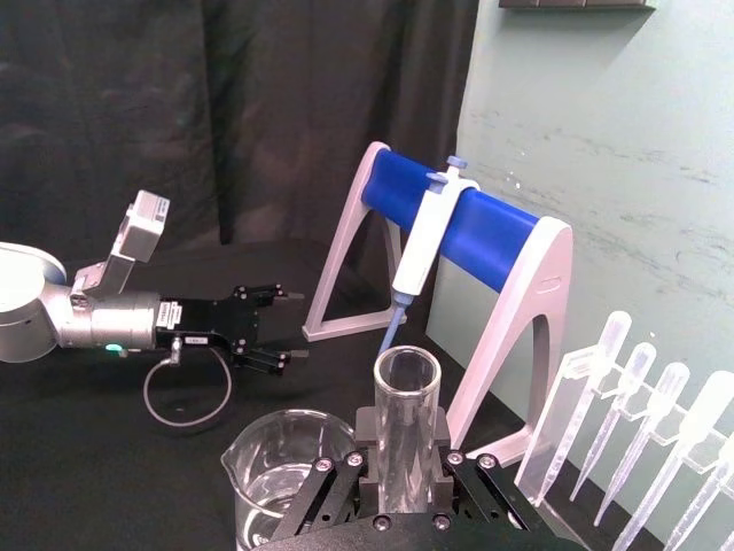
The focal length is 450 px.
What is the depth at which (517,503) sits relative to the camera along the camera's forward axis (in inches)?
4.76

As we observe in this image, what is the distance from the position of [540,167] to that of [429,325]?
519 mm

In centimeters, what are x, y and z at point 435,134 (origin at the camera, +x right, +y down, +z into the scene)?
(14.0, -28.6, 91.0)

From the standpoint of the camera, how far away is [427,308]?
1137 mm

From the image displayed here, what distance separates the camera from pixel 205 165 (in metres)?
0.792

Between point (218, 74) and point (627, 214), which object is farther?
point (218, 74)

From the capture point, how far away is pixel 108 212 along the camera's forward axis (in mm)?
760

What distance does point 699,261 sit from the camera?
0.617 metres

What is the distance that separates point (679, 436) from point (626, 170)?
0.508m

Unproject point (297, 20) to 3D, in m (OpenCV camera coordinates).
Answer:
(-0.114, -0.429, 0.751)

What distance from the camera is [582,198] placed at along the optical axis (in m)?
0.745

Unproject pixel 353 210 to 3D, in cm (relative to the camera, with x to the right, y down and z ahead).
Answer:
(-1.5, -8.3, 57.2)

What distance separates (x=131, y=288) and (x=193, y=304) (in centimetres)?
32.1

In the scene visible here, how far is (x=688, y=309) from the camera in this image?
0.641 metres

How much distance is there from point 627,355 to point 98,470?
2.435ft

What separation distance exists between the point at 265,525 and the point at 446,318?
0.873 m

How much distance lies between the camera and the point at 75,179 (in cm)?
71.5

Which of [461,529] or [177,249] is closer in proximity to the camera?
[461,529]

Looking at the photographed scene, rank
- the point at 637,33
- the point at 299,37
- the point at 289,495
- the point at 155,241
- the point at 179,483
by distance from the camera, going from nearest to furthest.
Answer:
the point at 155,241 → the point at 289,495 → the point at 179,483 → the point at 637,33 → the point at 299,37

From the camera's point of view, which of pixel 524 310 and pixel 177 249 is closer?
pixel 524 310

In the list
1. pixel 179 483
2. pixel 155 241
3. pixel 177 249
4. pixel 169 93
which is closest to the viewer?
pixel 155 241

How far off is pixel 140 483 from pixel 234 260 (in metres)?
0.481

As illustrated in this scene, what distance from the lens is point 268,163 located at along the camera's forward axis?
85.3cm
